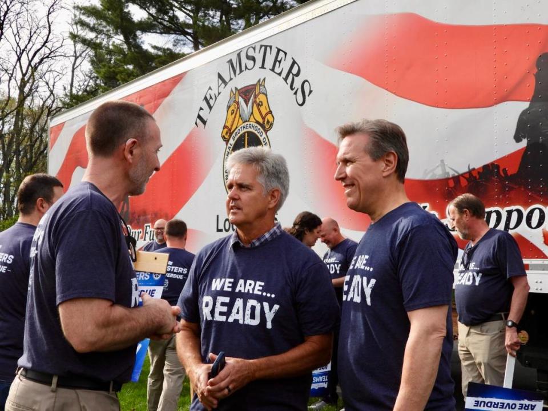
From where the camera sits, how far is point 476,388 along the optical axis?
10.1 ft

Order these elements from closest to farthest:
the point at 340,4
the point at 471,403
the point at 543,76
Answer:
the point at 471,403 → the point at 543,76 → the point at 340,4

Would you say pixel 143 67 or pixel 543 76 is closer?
pixel 543 76

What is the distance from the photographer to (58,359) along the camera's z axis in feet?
6.77

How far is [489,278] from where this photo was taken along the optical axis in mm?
4664

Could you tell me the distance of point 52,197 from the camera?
374 cm

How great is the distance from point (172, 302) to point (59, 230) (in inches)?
164

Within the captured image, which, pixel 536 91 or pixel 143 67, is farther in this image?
pixel 143 67

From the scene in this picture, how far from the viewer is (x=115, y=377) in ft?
7.08

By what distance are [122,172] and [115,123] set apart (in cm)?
19

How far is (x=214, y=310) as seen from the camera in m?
2.51

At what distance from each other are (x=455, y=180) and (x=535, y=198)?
24.1 inches

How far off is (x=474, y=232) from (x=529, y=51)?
1232 millimetres

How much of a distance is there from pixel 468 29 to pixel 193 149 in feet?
12.3

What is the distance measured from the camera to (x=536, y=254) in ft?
12.2

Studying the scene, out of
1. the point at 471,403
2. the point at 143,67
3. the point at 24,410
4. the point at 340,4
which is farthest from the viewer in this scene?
the point at 143,67

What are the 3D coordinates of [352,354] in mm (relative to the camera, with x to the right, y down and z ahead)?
(286, 541, 2168)

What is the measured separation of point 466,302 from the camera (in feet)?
15.9

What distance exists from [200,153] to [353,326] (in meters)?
4.94

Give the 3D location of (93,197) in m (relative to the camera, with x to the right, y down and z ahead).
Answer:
(-0.62, -0.03, 2.06)

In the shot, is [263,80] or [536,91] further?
[263,80]

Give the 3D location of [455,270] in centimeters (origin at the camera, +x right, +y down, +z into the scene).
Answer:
(138, 49, 451)

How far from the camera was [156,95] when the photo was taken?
309 inches
